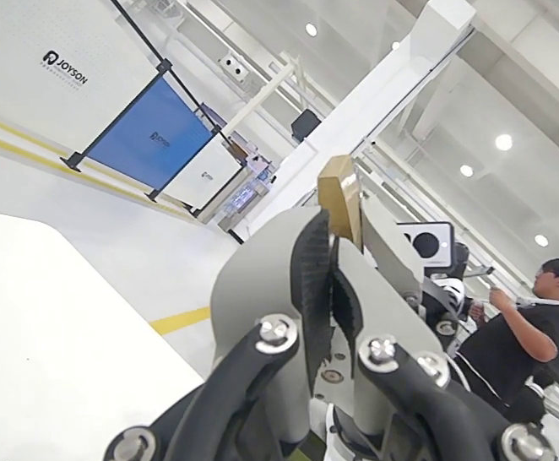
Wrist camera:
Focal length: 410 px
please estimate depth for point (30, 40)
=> 8.2 feet
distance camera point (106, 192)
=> 11.7 feet
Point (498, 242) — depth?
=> 20.6 feet
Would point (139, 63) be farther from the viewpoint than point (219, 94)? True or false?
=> False
